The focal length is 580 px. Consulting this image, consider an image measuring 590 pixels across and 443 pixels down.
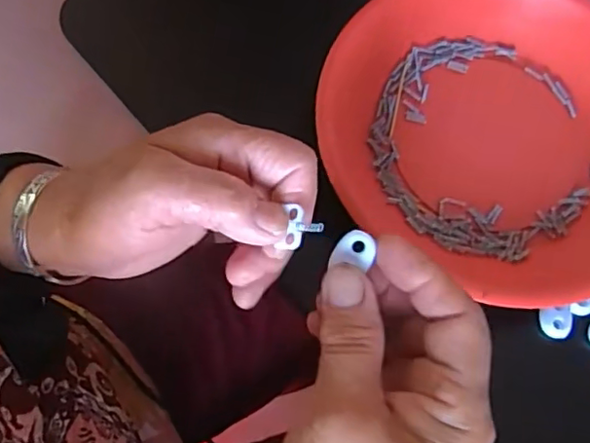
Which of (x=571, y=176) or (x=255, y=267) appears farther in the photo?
(x=571, y=176)

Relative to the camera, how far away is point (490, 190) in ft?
1.09

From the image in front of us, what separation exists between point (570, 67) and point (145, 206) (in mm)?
276

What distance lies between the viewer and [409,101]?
344 millimetres

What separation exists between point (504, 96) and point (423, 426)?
0.23 m

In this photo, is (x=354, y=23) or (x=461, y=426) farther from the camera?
(x=354, y=23)

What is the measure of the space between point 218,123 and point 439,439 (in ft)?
0.47

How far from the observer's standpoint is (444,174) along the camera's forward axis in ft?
1.09

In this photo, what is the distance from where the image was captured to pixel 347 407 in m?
0.20

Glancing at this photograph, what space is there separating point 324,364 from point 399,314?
0.159 feet

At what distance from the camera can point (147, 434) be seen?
35.7 cm

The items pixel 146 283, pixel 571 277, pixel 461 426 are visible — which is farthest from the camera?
pixel 146 283

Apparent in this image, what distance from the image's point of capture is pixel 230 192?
0.708 ft

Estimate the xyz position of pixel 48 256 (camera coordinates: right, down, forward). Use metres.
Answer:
(-0.107, 0.015, 0.243)

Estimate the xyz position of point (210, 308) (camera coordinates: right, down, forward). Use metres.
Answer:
(-0.072, 0.073, 0.482)

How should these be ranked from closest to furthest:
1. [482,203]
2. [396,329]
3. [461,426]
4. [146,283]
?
[461,426] < [396,329] < [482,203] < [146,283]

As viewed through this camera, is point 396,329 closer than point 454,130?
Yes

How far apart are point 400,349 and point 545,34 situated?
0.22 meters

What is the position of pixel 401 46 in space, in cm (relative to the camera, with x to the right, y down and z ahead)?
(6.2, -10.3, 35.1)

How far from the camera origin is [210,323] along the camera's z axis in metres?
0.48

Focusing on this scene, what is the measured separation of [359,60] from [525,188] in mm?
117

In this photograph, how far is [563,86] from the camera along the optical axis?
358 millimetres

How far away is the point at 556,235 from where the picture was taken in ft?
1.07
